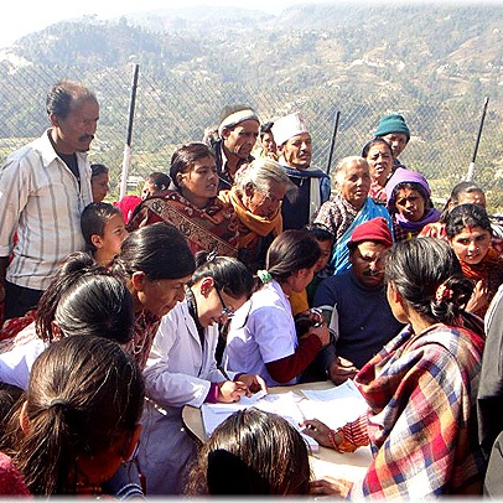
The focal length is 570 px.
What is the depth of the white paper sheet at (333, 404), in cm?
227.3
